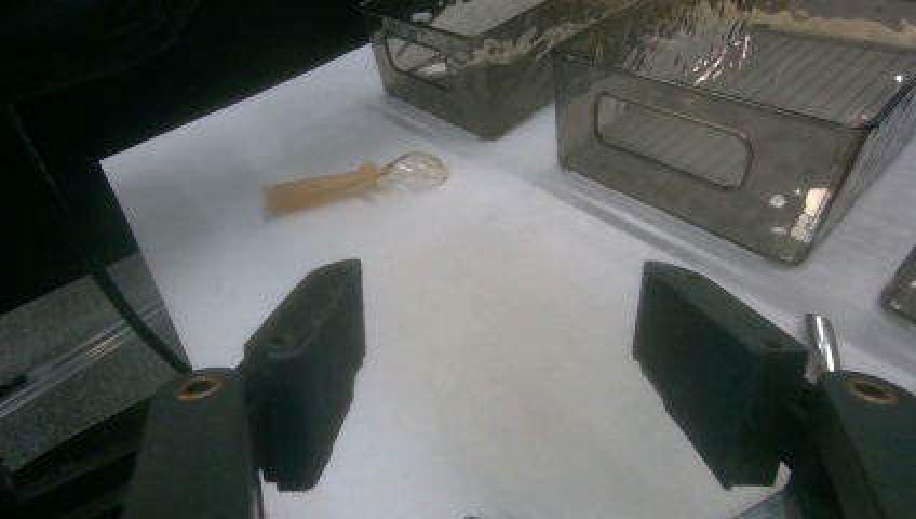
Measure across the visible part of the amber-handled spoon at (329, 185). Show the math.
Real span ≈ 12.4 cm
Edge pixels: (265, 198), (441, 164)
Apparent span = √((441 − 265)² + (198 − 164)²) = 179 px
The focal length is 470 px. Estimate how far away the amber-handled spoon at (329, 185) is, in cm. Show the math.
Depth = focal length × real span / apparent span = 470 × 12.4 / 179 = 32.6 cm
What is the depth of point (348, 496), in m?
0.184
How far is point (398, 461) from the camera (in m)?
0.190
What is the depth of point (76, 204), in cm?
112.5
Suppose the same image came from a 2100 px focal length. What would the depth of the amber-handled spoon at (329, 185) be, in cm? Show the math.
Depth = focal length × real span / apparent span = 2100 × 12.4 / 179 = 145.5 cm
